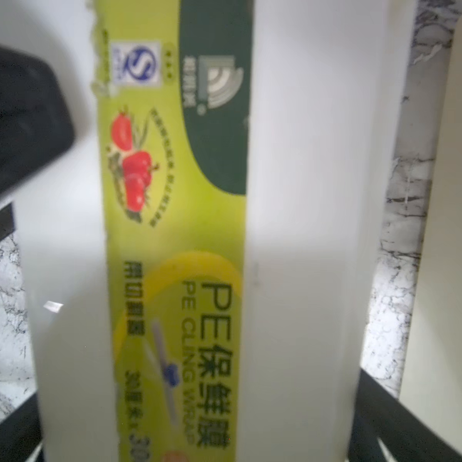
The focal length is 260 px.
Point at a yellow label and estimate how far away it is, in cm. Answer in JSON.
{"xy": [171, 47], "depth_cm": 5.1}
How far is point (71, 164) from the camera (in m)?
0.053
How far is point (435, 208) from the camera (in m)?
0.135
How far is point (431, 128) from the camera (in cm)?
13.1
